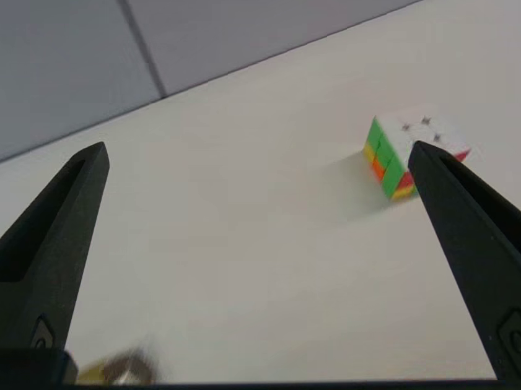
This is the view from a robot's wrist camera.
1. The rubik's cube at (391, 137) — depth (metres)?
0.321 metres
